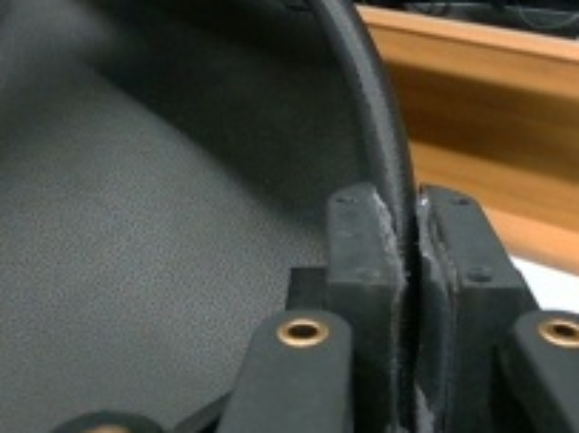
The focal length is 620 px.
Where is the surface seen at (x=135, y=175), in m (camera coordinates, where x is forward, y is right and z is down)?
(0.162, -0.039, -0.011)

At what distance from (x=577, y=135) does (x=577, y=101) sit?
0.040m

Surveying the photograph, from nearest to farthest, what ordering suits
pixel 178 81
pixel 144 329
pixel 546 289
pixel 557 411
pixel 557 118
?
pixel 557 411 < pixel 144 329 < pixel 178 81 < pixel 546 289 < pixel 557 118

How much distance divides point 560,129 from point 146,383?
31.8cm

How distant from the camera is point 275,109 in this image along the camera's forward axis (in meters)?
0.161

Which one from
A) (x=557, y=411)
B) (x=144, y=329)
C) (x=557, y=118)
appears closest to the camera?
(x=557, y=411)

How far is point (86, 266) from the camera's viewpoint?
15.0 cm

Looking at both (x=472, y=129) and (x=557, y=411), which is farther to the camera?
(x=472, y=129)

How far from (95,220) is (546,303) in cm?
20.5

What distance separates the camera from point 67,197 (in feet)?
0.533

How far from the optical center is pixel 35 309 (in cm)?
14.6

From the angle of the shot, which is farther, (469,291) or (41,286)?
(41,286)

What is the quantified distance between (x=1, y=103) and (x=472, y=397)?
0.487ft

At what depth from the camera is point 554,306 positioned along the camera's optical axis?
272mm

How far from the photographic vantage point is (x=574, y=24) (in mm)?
1876

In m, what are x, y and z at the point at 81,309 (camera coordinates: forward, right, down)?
(0.144, -0.046, 0.021)

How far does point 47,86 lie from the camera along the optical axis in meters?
0.174

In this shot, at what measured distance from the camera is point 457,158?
355 millimetres

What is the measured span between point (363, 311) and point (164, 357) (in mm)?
68

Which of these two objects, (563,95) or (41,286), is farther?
(563,95)

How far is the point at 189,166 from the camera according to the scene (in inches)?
6.30

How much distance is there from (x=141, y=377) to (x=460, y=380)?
7.5cm

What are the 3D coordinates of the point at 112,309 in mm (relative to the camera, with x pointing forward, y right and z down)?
(142, -39, 20)
